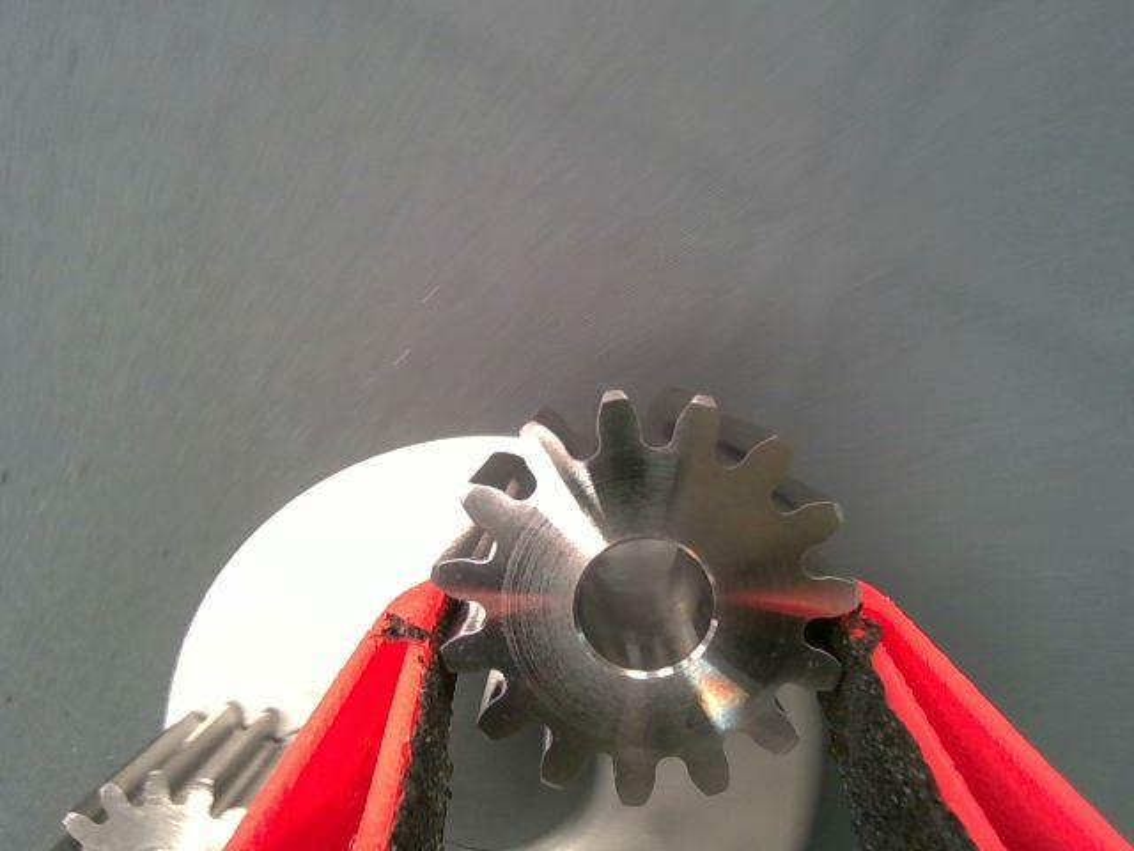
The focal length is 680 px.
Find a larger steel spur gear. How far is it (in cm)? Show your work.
Position in the image: (699, 594)
Opposite edges: (541, 722), (778, 440)
Span in the image = √((778 - 541)² + (722 - 440)²) = 368 px
True span ≈ 4.2 cm
Depth = focal length × true span / span in the image = 680 × 4.2 / 368 = 7.8 cm
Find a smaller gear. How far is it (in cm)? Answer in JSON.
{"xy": [160, 823], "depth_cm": 11.4}
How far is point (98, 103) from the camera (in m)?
0.139
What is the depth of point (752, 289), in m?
0.150
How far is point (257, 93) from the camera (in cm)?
14.3
